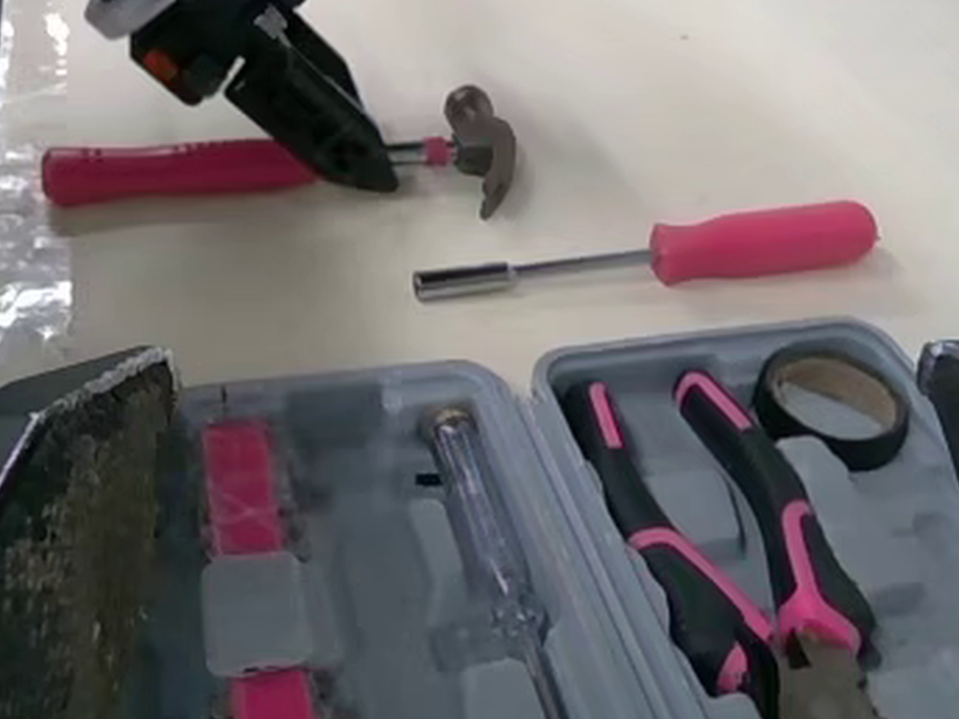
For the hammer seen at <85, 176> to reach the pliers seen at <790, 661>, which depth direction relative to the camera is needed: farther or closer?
closer
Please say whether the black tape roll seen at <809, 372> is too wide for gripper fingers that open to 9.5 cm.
nope
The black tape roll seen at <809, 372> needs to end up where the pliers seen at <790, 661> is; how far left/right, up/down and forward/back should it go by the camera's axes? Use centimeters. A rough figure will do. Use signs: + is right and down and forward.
-3, 6, -8
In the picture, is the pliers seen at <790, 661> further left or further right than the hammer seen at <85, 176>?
right
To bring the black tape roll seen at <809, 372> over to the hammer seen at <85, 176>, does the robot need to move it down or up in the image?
up
